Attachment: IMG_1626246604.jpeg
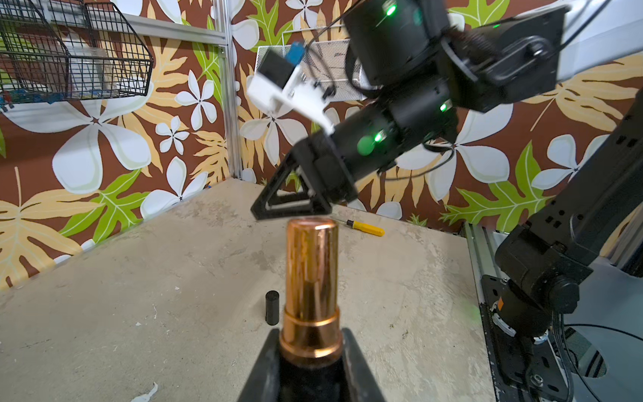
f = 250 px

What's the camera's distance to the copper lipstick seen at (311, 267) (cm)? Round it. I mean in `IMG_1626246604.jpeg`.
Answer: 7 centimetres
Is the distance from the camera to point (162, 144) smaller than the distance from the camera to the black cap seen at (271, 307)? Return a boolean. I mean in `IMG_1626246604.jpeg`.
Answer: false
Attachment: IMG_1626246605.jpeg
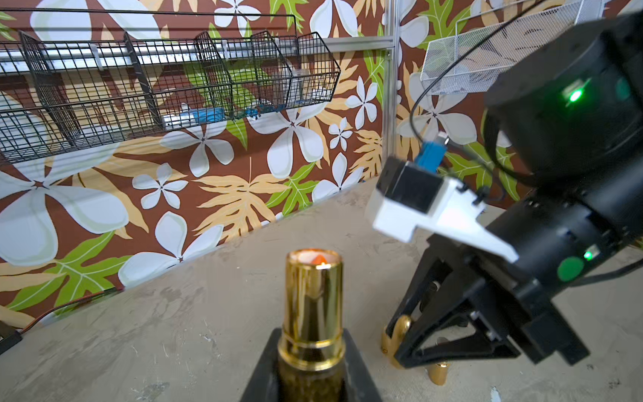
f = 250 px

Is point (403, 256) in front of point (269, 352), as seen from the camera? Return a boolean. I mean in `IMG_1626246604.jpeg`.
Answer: false
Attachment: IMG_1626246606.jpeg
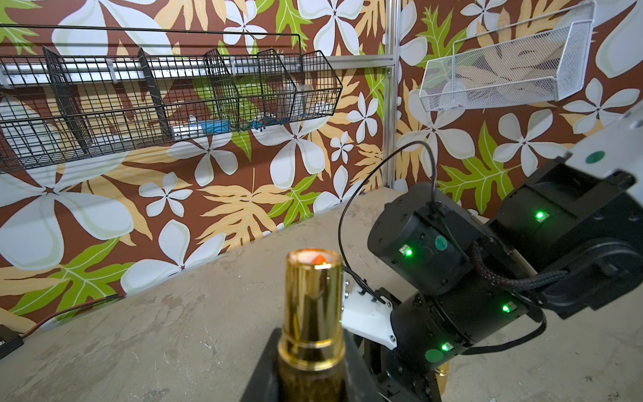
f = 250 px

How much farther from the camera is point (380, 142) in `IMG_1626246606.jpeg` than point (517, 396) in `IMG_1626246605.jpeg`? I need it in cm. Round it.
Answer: 63 centimetres
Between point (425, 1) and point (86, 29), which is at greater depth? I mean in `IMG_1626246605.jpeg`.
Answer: point (425, 1)
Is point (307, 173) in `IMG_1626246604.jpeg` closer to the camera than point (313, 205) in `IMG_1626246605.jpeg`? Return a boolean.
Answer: true
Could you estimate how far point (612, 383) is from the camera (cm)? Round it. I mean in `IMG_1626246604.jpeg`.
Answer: 35 centimetres
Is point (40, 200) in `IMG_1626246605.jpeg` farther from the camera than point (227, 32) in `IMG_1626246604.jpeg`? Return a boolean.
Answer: false
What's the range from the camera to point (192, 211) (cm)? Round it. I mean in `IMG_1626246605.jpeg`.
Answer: 57 centimetres
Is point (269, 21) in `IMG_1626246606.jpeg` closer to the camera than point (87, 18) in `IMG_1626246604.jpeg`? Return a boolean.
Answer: false
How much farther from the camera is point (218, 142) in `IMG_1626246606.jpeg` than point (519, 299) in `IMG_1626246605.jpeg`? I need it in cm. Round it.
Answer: 43 centimetres
